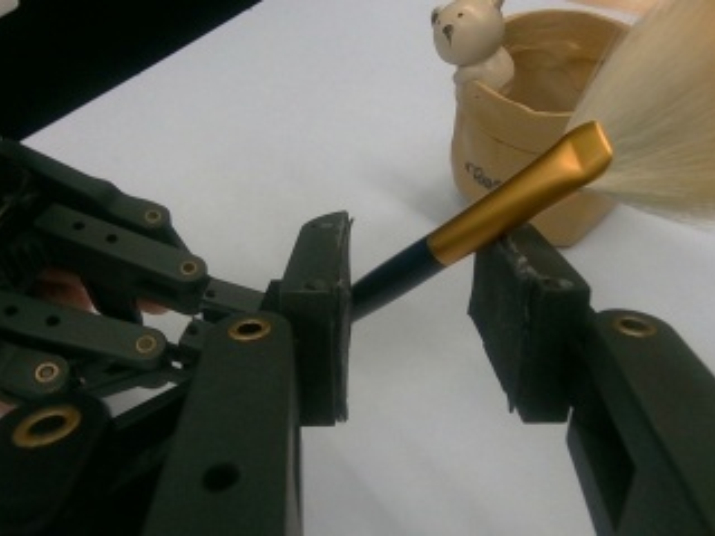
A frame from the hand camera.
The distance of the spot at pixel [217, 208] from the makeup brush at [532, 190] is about 0.249 m.
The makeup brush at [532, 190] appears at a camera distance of 0.086 m.
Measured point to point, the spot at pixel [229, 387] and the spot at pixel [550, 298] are 0.048 m apart.
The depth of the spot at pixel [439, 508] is 0.171 m.
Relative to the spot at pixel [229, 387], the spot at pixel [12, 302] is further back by 0.067 m.
